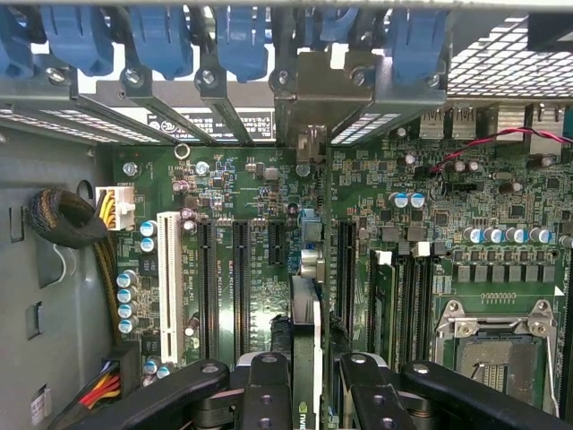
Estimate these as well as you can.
### Give me the range from the camera to the blue clips at (243,37). Use a full sentence.
The camera's distance to the blue clips at (243,37) comes out to 8.0 centimeters.

### Looking at this photo, what's the depth of the spot at pixel (55,303)? Use a full sentence.
The spot at pixel (55,303) appears at a camera distance of 16.3 centimeters.

### Judging from the image, how far is the blue clips at (243,37) from the spot at pixel (55,303)? Use a full sentence.
The real-world distance between the blue clips at (243,37) and the spot at pixel (55,303) is approximately 15.2 centimeters.

### Compare the spot at pixel (496,230) with the spot at pixel (38,50): which one is closer to the camera? Use a full sentence.
Between the spot at pixel (496,230) and the spot at pixel (38,50), the lens is nearest to the spot at pixel (38,50).

